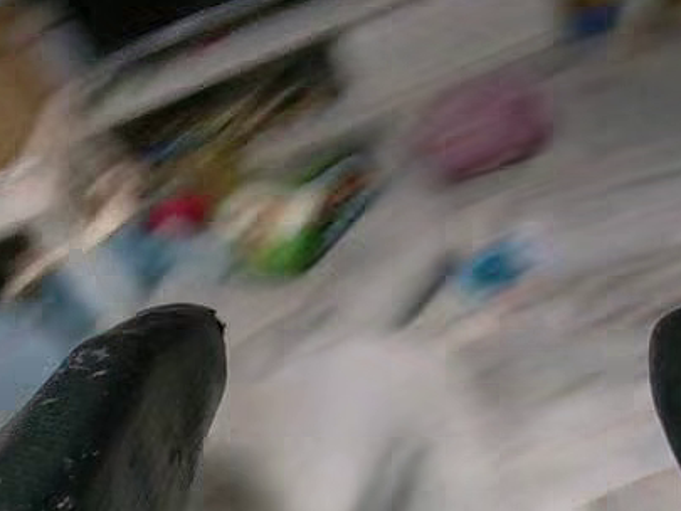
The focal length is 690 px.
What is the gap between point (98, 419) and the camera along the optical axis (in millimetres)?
67

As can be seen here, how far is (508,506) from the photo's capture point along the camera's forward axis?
34.39 inches

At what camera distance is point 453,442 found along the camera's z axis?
974 millimetres

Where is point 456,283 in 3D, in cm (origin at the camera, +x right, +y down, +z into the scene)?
(21.0, 5.1, 122.5)

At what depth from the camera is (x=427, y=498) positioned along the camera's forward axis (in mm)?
924

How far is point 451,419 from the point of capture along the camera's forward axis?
3.298 feet

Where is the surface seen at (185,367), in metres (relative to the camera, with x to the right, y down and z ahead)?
(-0.019, 0.014, 0.087)

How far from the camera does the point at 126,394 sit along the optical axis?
0.07m

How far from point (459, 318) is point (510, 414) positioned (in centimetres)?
22.7

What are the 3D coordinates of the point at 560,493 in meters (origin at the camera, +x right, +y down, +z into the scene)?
(0.288, 0.312, 0.860)

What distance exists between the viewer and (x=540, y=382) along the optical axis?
3.253 feet

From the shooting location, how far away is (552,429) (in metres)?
0.93

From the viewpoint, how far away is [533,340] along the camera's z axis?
1.06 metres
